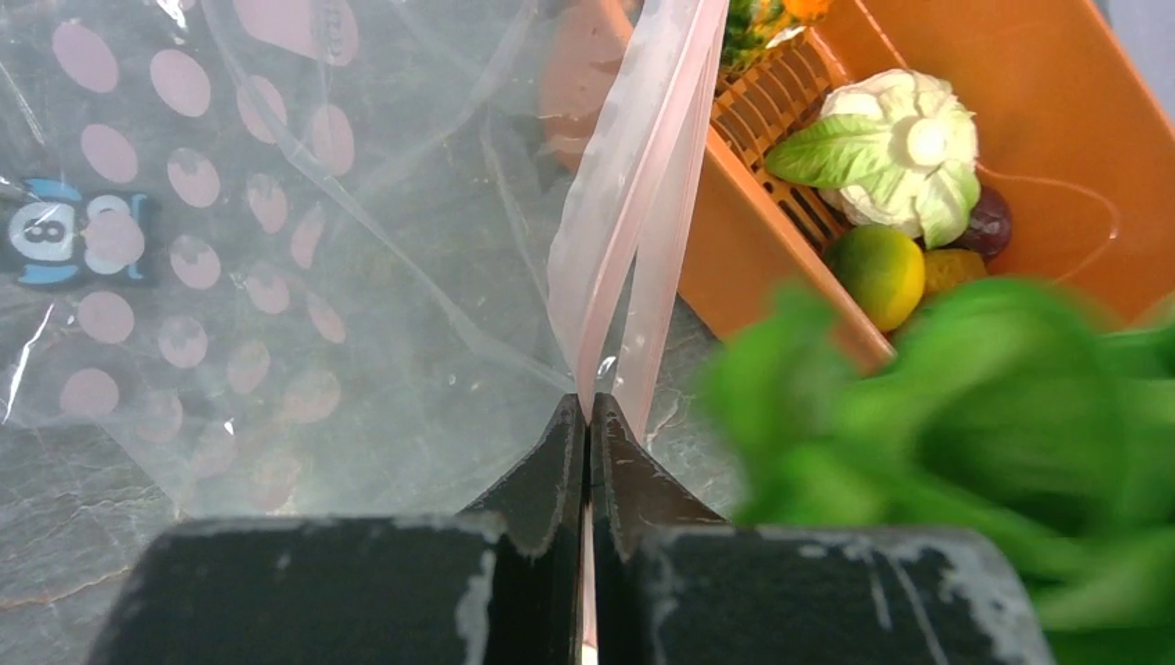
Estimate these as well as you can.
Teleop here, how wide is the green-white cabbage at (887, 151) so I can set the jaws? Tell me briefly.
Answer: It measures about 4.6 in.
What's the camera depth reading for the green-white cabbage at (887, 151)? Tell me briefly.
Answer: I'd estimate 15.0 in.
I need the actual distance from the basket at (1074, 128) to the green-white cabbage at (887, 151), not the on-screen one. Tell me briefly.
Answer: My estimate is 5.2 in.
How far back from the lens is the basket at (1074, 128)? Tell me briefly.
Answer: It's about 15.5 in away.
